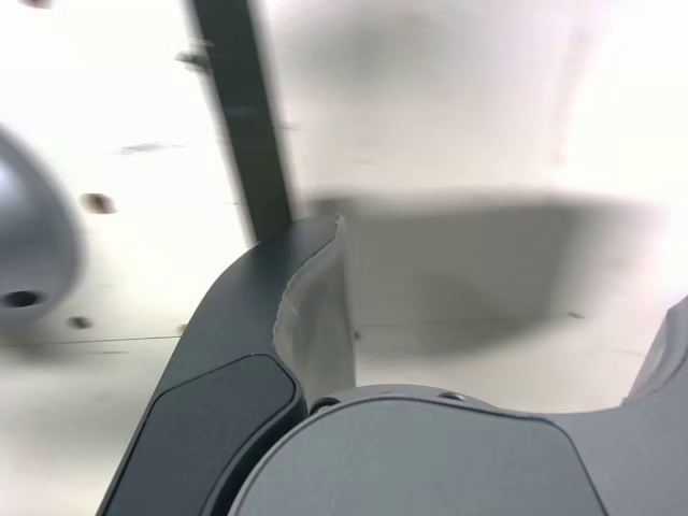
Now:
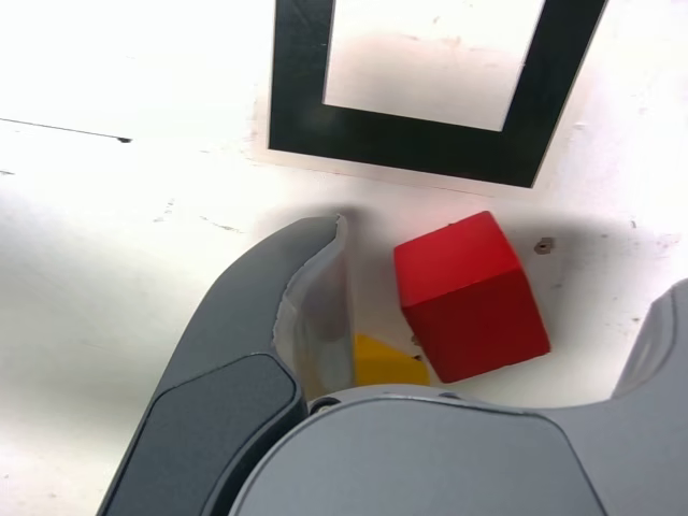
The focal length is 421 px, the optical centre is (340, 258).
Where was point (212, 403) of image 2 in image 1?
on the gripper
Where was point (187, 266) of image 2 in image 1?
[601, 389]
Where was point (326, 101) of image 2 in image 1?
out of view
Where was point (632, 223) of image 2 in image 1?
out of view
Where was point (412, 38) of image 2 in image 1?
out of view
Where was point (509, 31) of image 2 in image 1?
out of view
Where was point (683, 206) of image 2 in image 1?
out of view
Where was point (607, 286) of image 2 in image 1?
out of view
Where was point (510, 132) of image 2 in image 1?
out of view
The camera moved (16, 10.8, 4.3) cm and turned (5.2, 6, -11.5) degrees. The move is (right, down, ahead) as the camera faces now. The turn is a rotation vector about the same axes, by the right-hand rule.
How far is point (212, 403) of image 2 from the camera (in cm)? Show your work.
In image 1: it moves with the camera, so can't triangulate
Estimated depth ~ 6.9 cm
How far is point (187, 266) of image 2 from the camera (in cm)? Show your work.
In image 1: (601, 389)
Lens distortion: small
Corrected for the turn = (601, 389) rotated by (-5.2, -6, 11.5) degrees = (518, 469)
Parallax in x = 518 - 187 = 331 px
Pixels from centre = 518 - 340 = 178 px
Depth = (focal length * move right - pixels from centre * move ahead) / parallax = (421 * 16 - 178 * 4.3) / 331 = (6736 - 765.4) / 331 = 5970.6 / 331 = 18.0 cm
